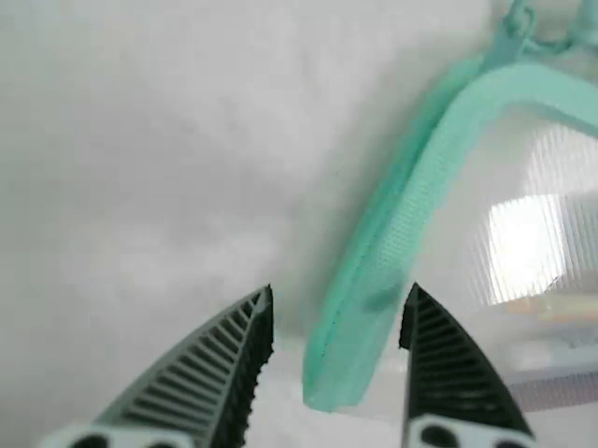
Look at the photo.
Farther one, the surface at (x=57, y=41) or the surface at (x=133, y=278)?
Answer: surface at (x=133, y=278)
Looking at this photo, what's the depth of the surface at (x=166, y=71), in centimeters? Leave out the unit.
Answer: 14.0
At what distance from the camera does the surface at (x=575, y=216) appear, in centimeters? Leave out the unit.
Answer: 16.4
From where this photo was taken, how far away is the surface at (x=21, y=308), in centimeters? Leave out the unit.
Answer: 17.2
